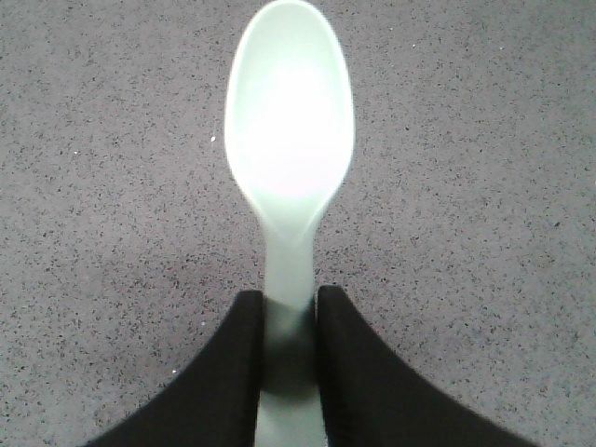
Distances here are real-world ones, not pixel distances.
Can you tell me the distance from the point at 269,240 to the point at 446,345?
285 millimetres

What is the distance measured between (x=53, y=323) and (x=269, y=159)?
0.291 metres

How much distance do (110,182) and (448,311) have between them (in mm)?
290

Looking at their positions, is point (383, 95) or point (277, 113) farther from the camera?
point (383, 95)

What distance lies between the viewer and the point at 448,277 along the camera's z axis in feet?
1.227

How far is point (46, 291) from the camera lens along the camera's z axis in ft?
1.121

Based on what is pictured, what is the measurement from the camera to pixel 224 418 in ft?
0.214

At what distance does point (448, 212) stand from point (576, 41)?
25.9cm

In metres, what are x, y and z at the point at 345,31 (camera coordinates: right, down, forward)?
(0.058, -0.173, 0.464)

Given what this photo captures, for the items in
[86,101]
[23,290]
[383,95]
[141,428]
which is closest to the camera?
[141,428]

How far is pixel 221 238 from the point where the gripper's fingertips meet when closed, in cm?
25.4

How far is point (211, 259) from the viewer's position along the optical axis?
0.362m

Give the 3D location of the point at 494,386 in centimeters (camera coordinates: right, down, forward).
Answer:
(15.3, 13.6, 34.4)

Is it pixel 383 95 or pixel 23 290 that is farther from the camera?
pixel 383 95

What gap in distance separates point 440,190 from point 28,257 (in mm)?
337

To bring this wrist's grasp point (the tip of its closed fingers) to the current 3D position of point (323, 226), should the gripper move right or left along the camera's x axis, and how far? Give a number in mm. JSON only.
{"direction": "right", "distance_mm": 29}

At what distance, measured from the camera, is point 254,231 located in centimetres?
37.4

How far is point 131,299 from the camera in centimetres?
34.5

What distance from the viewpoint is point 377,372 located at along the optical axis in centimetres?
7.9

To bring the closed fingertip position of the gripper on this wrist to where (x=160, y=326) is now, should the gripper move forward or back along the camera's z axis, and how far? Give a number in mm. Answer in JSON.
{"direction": "forward", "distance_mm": 219}

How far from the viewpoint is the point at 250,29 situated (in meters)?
0.113

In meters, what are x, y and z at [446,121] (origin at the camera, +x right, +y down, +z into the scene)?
(0.148, -0.077, 0.432)

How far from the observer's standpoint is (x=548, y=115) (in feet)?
1.459

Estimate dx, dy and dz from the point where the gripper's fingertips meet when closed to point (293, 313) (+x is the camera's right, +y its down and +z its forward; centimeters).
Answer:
(0.1, -0.3, -0.7)

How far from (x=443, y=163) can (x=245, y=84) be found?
13.22 inches

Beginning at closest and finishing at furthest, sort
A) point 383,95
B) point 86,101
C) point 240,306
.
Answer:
point 240,306, point 86,101, point 383,95
